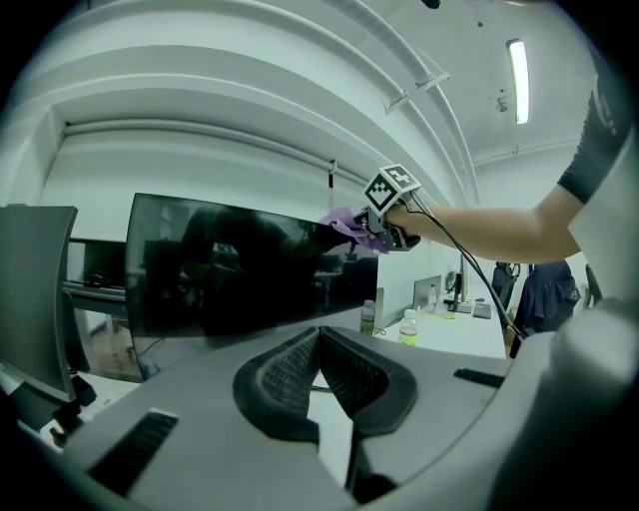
Looking at the cloth seen at <341, 219> and the spot at pixel <295, 184>, the one further back is the spot at pixel <295, 184>.
Looking at the spot at pixel <296, 141> and the spot at pixel <385, 146>, the camera sits closer to the spot at pixel <296, 141>.
From the lens, the spot at pixel <237, 192> is about 633 mm away.
Of the spot at pixel <438, 271> and the spot at pixel <249, 218>, nearest the camera position is the spot at pixel <249, 218>.
The scene depth at the spot at pixel <407, 258> is 1488 mm.
The actual distance between the cloth seen at <341, 219> and the spot at pixel <407, 258> is close to 1407 mm.
